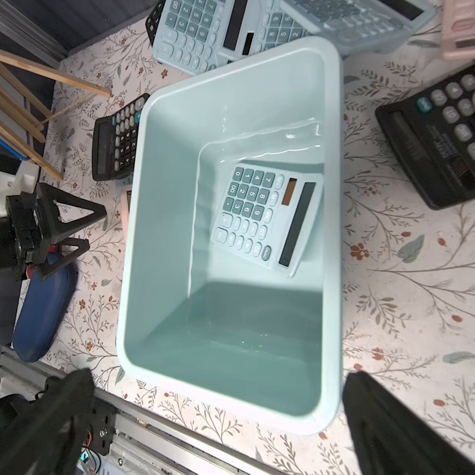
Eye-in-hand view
Question: To drag the black calculator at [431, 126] toward the centre of the photo, which way should it be pulled, right or left?
Answer: left

Question: If this photo were flipped left-to-right, on which side would the black calculator appear, right or left?
Answer: left

